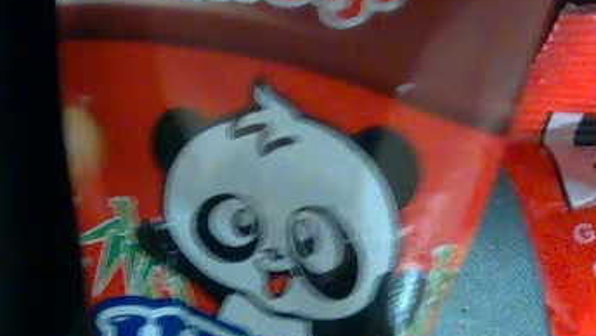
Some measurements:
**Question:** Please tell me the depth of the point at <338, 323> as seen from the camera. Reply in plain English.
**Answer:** The point at <338, 323> is at a depth of 6.8 cm.

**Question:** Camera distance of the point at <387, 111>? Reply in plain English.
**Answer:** Measured from the camera, the point at <387, 111> is 6.4 cm away.

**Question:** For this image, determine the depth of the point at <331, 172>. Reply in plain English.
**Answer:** The point at <331, 172> is at a depth of 6.5 cm.

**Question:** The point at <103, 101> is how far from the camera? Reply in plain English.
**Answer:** The point at <103, 101> lies at roughly 6.5 cm from the camera.

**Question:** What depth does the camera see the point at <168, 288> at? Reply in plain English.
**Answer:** From where the picture was taken, the point at <168, 288> is about 6.8 cm away.

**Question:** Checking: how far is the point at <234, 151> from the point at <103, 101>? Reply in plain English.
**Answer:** The segment joining the point at <234, 151> and the point at <103, 101> has a length of 1.7 cm.

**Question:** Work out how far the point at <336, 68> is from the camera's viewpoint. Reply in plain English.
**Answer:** From the viewpoint of this photo, the point at <336, 68> is 6.3 cm away.

